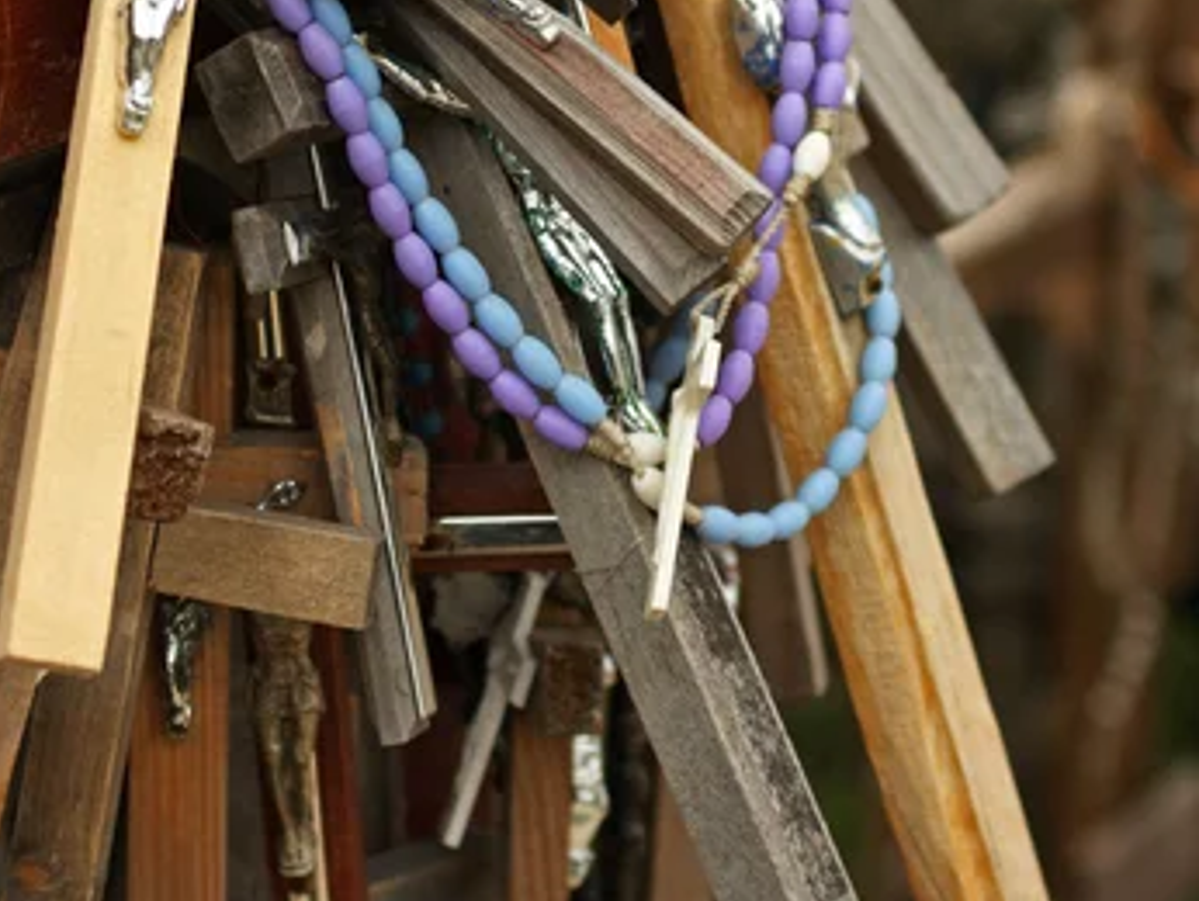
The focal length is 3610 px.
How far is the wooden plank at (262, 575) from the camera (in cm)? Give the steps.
Endpoints: (156, 545), (371, 581)
True span ≈ 3.5 cm
Span in the image = √((371 − 156)² + (581 − 545)²) = 218 px
Depth = focal length × true span / span in the image = 3610 × 3.5 / 218 = 58.0 cm
